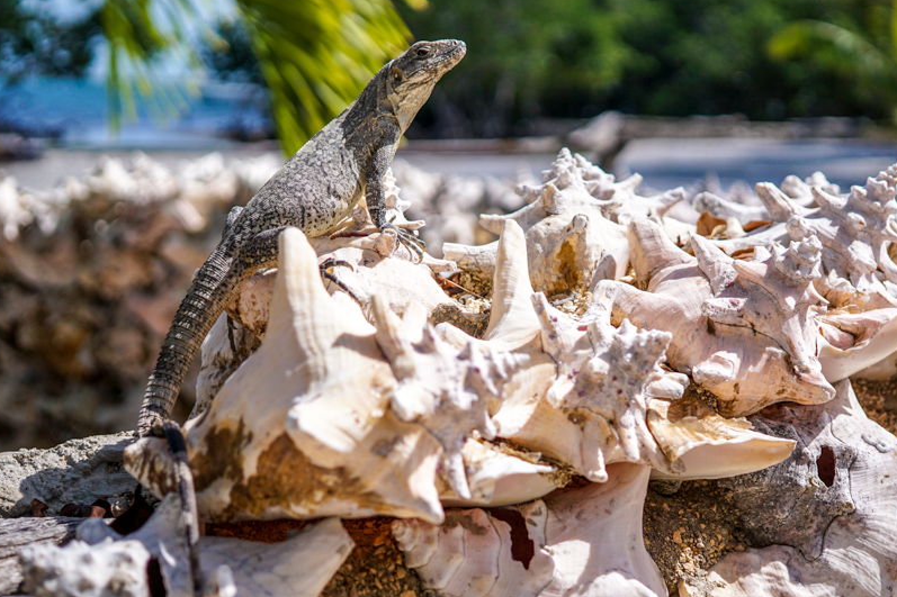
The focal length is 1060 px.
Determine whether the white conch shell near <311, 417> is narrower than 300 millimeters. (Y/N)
Y

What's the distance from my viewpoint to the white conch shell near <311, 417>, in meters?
0.523

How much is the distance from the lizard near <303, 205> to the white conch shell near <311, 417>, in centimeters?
12.7

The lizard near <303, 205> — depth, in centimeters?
58.6

